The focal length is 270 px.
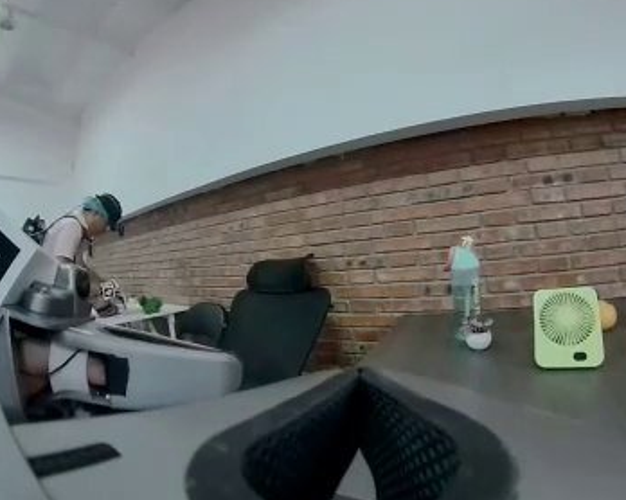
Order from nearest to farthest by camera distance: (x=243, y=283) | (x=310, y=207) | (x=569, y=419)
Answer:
(x=569, y=419), (x=310, y=207), (x=243, y=283)

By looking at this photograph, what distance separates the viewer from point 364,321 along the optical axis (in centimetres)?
109.9

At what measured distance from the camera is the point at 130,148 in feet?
6.59

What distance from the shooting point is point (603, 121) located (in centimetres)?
56.8

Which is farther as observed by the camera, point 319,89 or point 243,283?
point 243,283

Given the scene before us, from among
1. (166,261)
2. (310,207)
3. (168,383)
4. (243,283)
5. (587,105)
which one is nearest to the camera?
(168,383)

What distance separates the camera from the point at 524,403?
0.32m

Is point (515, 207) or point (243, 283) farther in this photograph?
point (243, 283)

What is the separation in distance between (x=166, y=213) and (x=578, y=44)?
2.40 meters

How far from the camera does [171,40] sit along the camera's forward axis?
176.7cm

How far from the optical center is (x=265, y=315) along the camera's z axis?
110.9cm

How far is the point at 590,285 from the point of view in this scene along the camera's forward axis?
63.3 cm

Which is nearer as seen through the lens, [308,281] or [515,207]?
[515,207]

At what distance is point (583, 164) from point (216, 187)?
5.451 feet

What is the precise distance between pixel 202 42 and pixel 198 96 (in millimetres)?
449

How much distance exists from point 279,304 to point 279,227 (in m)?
0.40

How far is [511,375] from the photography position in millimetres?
407

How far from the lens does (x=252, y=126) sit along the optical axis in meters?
1.24

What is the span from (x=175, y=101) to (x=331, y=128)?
50.80 inches

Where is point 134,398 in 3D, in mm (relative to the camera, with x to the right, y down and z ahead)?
(-87, 70, 114)

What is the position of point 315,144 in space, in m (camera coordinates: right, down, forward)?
(0.003, -0.419, 1.049)

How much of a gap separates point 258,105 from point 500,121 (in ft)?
3.50

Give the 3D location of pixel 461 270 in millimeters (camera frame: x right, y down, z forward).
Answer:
(375, 56, 626)
